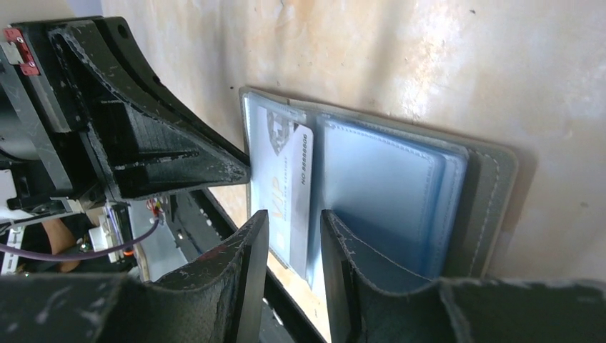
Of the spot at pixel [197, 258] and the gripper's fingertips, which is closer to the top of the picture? The gripper's fingertips are nearer the top of the picture than the spot at pixel [197, 258].
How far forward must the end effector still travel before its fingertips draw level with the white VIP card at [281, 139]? Looks like 0.038 meters.
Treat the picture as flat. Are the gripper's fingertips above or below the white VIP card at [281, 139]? In the picture, the gripper's fingertips are below the white VIP card at [281, 139].
